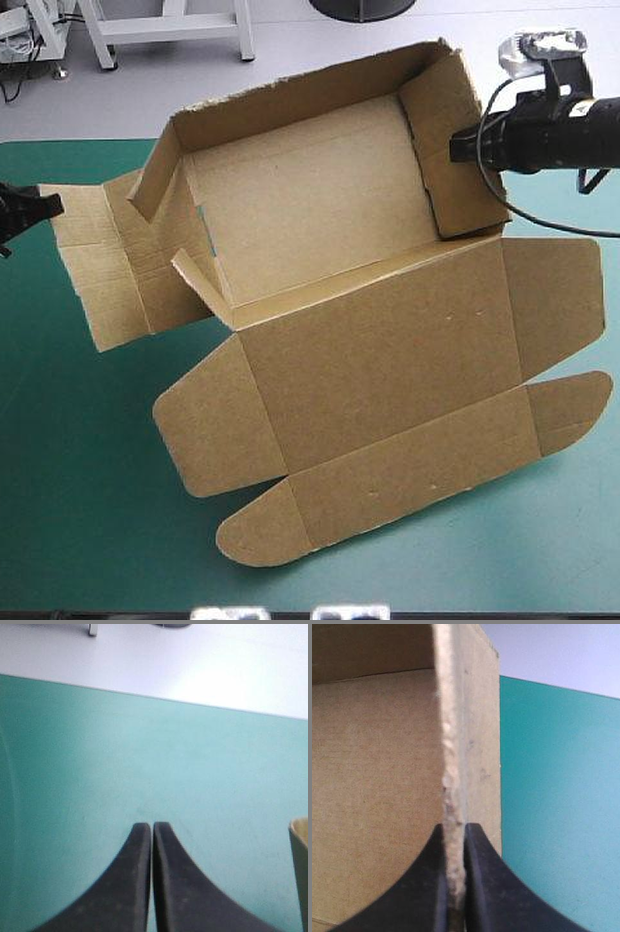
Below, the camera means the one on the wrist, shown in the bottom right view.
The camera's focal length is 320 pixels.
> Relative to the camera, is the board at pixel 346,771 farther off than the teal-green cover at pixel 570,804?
No.
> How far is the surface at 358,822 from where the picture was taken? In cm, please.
24 cm.
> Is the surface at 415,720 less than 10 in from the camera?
Yes.
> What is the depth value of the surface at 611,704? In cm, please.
52 cm.
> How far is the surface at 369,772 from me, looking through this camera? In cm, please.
23 cm.
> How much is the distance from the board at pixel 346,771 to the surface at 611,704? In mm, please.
441 mm.
